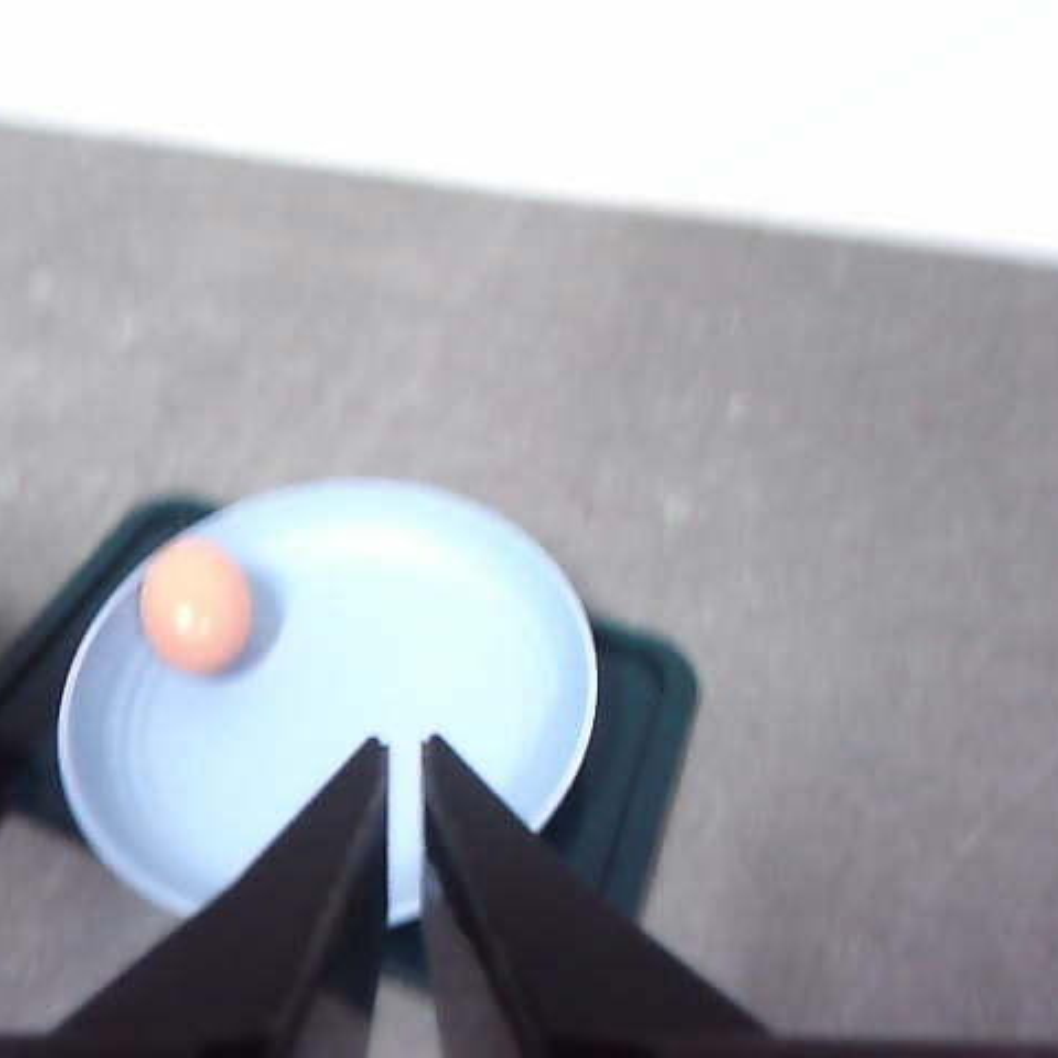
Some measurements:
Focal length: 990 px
Q1. If this image were displayed normally, would the part of the black tray at pixel x=1, y=732 show up on the left or right half?
Options: left | right
A1. left

Q2. Should the camera swing right or left to bring the black tray at pixel x=1, y=732 toward the centre of the view?
Options: right | left
A2. left

